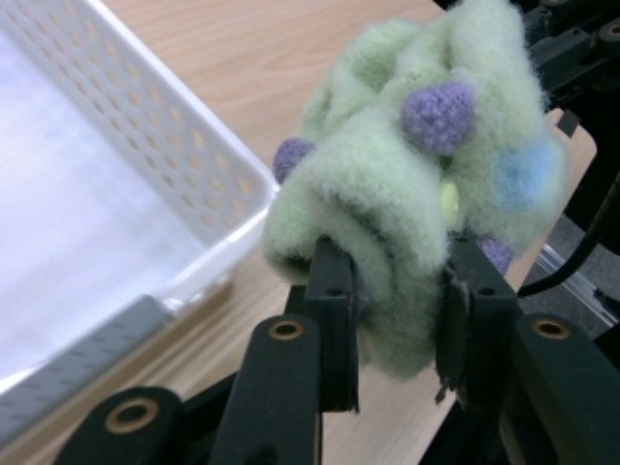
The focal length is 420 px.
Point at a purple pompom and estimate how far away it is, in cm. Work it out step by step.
Pixel: (436, 109)
Edge pixels: (402, 119), (471, 119)
Apparent span = 471 - 402 = 69 px
Real span: about 1.5 cm
Depth = focal length * real span / apparent span = 420 * 1.5 / 69 = 9.1 cm
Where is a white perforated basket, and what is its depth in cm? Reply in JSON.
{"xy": [111, 190], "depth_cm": 22.9}
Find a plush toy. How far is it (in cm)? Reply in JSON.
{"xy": [423, 159], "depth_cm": 9.1}
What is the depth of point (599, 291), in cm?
126.3
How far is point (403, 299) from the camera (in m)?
0.091
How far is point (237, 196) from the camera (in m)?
0.186
